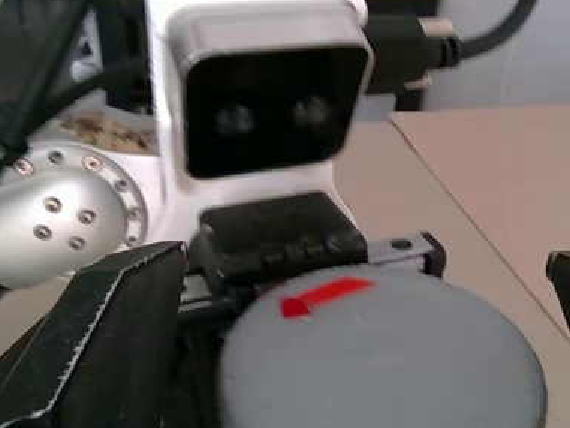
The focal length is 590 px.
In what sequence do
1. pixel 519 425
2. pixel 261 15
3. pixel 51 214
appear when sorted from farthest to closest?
pixel 51 214, pixel 261 15, pixel 519 425

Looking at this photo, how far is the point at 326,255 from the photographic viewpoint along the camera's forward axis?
14.0 cm

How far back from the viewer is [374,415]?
0.269ft

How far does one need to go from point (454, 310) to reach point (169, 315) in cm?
4.8

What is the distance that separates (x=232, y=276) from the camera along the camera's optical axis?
0.438ft

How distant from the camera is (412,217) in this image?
52.4 cm

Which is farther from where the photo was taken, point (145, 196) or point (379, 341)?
point (145, 196)

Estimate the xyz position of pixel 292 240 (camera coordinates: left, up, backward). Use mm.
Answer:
(-2, -6, -143)

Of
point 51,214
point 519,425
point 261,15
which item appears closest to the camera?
point 519,425

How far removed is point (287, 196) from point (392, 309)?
0.07 meters

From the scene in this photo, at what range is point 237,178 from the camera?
0.15 meters

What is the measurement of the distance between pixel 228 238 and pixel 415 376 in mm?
67

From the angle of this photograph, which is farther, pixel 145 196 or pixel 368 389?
pixel 145 196

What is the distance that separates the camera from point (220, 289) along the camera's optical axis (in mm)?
136

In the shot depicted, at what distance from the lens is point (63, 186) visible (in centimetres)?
22.2

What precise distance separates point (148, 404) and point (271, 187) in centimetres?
9.0

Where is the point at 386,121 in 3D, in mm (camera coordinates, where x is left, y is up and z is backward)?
(-123, 109, -697)

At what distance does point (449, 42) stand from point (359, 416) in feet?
0.37

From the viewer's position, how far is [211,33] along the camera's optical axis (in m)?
0.12

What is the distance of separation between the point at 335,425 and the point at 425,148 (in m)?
0.59

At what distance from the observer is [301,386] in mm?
87

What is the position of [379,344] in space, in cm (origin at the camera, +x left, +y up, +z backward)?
(-1.5, -2.1, -9.4)

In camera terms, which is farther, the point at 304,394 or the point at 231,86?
the point at 231,86
